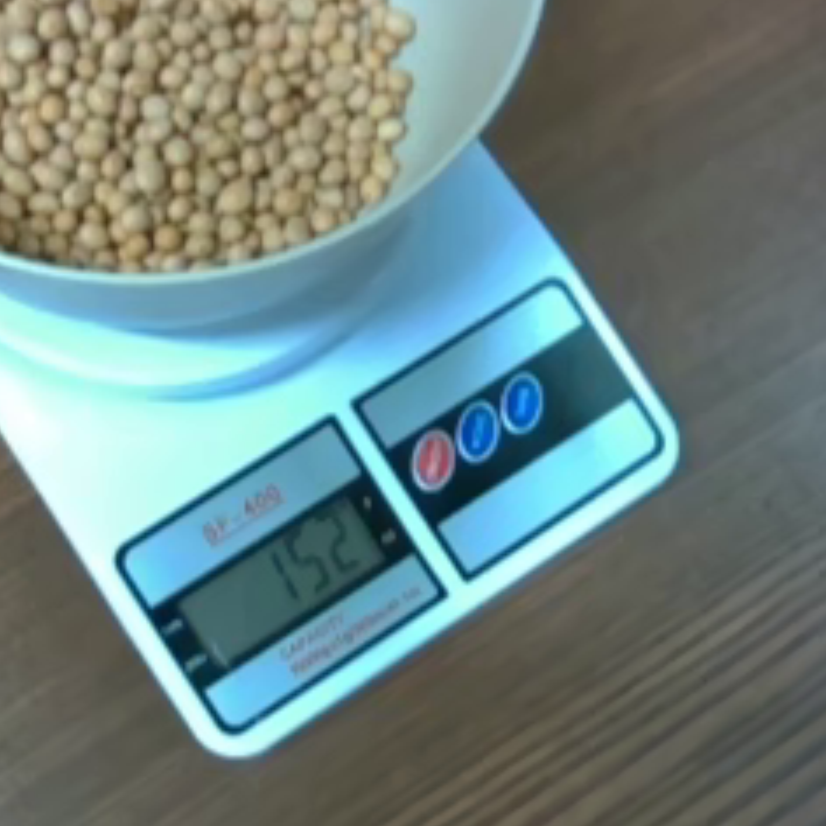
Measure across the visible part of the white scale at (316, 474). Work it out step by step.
True size ~ 14.9 cm
Edge pixels: (50, 505), (523, 204)
Size in pixels = sqrt((523 - 50)**2 + (505 - 204)**2) = 561 px
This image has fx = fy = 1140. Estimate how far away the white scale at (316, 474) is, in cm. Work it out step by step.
Distance from the camera = focal length * true size / size in pixels = 1140 * 14.9 / 561 = 30.3 cm
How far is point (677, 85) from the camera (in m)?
0.341
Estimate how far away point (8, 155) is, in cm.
26.5
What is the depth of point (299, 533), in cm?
29.0
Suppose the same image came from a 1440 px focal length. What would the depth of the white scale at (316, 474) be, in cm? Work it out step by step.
Distance from the camera = focal length * true size / size in pixels = 1440 * 14.9 / 561 = 38.2 cm
